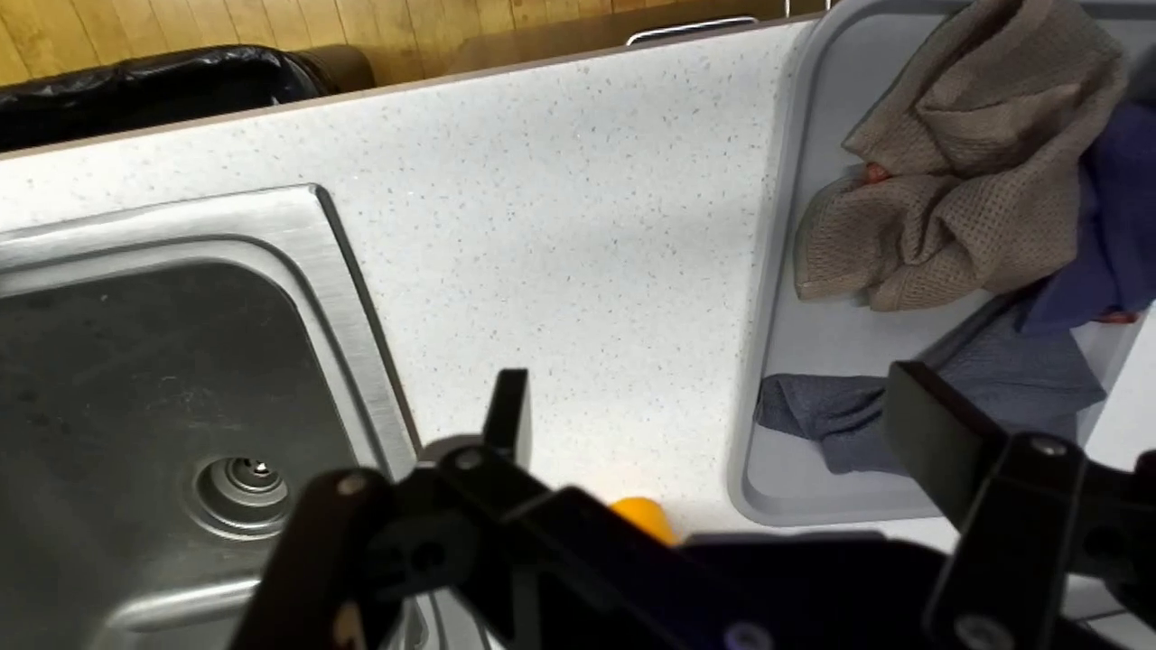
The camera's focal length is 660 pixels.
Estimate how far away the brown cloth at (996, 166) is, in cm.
39.1
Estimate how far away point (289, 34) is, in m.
1.16
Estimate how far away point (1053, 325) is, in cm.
46.0
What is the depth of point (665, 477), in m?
0.54
